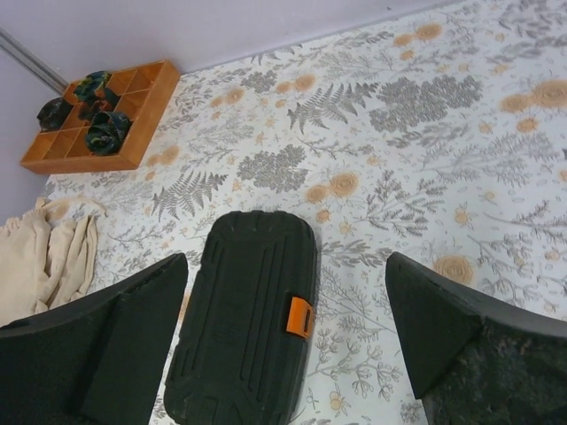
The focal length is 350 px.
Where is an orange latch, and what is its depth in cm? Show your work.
Location: (299, 320)
Edge pixels: (297, 335), (304, 300)
Size in pixels = √((304 − 297)² + (335 − 300)²) = 36 px
Real size ≈ 3.7 cm
Distance from the camera = focal length × real size / size in pixels = 350 × 3.7 / 36 = 36.0 cm
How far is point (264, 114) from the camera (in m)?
0.616
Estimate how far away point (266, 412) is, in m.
0.328
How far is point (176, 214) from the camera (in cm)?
58.6
